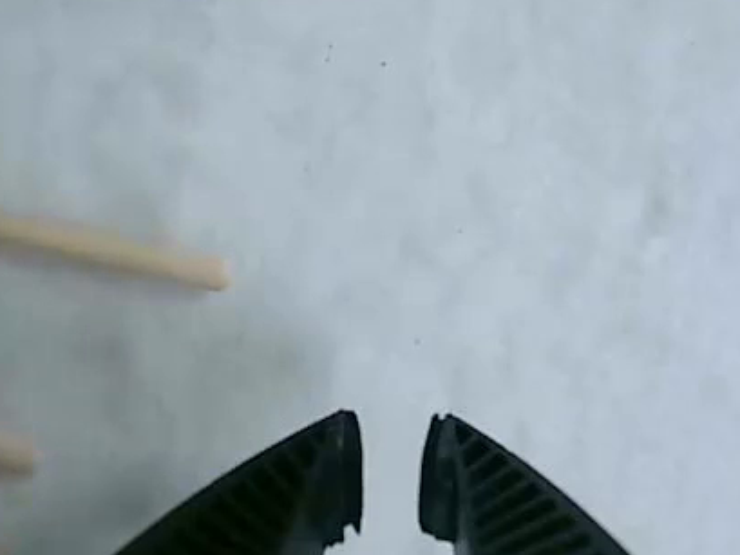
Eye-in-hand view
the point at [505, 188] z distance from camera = 191 mm.
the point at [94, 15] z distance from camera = 171 mm.
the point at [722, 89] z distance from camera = 216 mm.
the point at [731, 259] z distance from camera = 205 mm.
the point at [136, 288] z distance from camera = 161 mm.
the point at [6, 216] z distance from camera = 157 mm.
